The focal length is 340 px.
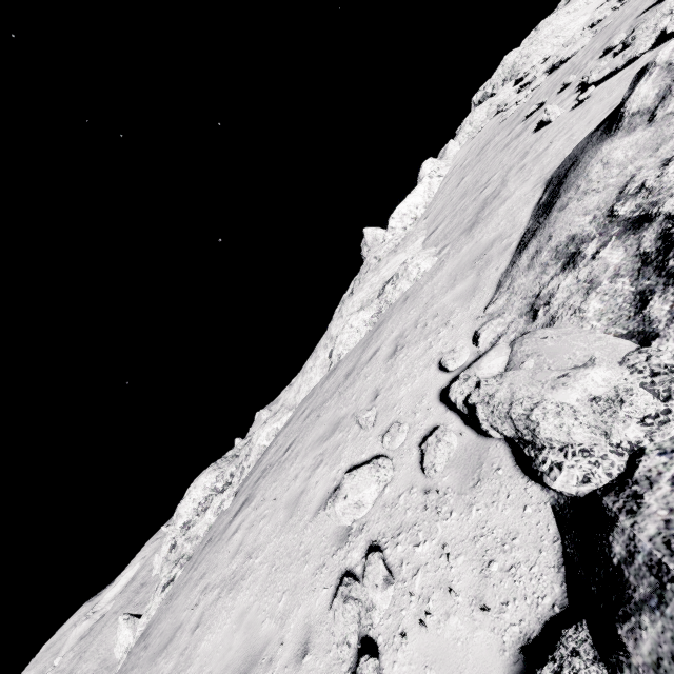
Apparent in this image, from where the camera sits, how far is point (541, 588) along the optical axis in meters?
2.81

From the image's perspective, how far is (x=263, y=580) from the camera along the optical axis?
5.88 metres

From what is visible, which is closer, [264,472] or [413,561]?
[413,561]

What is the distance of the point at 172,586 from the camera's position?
11961mm

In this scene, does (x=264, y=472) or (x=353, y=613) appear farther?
(x=264, y=472)

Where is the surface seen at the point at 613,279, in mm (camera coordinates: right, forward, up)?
(3212, 3916, 667)

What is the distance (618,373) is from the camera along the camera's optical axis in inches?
123

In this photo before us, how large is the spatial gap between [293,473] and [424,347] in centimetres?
431

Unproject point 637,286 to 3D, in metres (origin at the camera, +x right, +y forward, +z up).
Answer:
(3.21, 3.60, 0.53)

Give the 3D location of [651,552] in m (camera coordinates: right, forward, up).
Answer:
(1.99, 2.13, -1.36)

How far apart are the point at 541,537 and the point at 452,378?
2.83 metres

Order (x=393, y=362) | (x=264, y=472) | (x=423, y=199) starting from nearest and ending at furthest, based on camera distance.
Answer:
1. (x=393, y=362)
2. (x=264, y=472)
3. (x=423, y=199)

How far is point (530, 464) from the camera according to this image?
11.9 ft

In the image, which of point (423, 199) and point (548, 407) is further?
point (423, 199)

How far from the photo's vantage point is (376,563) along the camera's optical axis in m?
3.95

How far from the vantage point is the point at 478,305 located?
6684 millimetres

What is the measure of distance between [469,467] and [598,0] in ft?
264

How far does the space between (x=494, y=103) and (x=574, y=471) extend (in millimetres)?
52644

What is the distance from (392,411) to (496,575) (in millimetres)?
3344

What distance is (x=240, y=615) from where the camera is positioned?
18.8 feet

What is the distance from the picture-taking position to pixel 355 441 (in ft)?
21.6

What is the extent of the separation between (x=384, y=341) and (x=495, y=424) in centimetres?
535

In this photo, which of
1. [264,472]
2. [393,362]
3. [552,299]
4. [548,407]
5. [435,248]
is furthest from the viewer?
[435,248]
